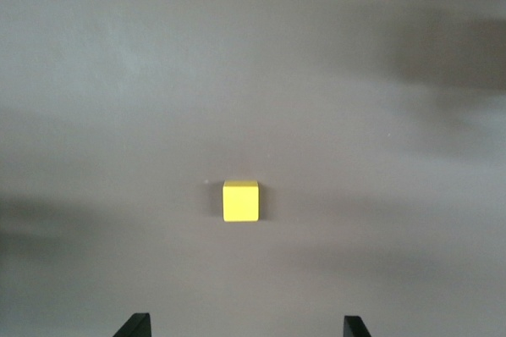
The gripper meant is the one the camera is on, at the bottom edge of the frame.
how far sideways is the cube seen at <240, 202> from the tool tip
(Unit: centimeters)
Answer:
Left 3 centimeters.
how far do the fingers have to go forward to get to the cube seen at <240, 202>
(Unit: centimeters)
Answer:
30 centimeters.
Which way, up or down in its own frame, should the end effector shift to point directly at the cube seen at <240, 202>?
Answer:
Up.
